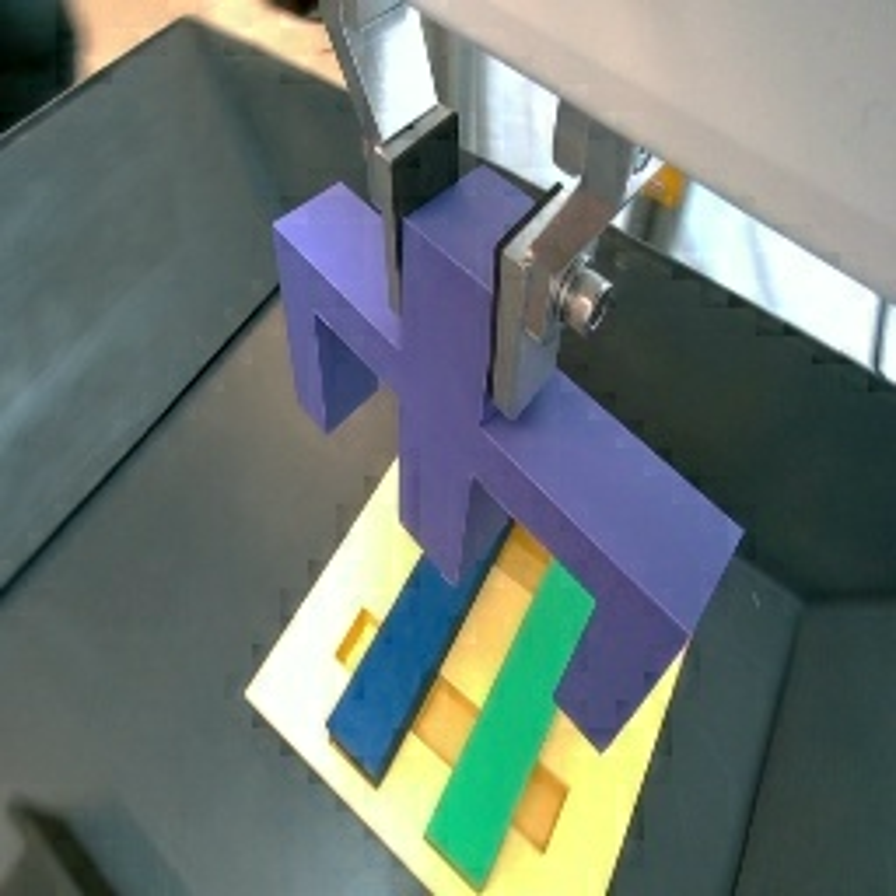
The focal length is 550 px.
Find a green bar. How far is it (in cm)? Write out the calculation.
Pixel: (474, 813)
Opposite edges: (483, 710), (544, 737)
Apparent size = sqrt((544 - 483)**2 + (737 - 710)**2) = 67 px
Actual size ~ 3.6 cm
Distance = focal length * actual size / apparent size = 550 * 3.6 / 67 = 29.6 cm
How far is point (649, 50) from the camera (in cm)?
6.6
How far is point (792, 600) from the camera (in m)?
0.431
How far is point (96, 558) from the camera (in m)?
0.451
